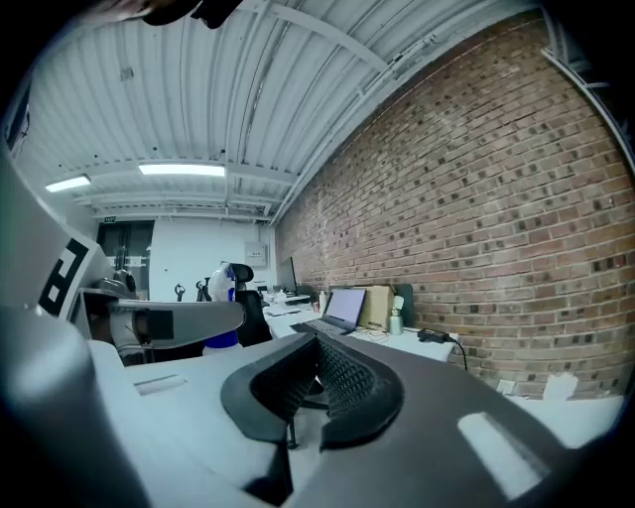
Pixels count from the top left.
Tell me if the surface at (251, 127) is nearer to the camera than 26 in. no
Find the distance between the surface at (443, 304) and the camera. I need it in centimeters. 65.1 cm
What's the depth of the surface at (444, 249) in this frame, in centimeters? 66.4 cm
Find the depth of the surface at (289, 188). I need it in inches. 103.4 in
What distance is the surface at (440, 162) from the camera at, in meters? 0.648 m
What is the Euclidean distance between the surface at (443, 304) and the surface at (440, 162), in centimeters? 80.3 cm
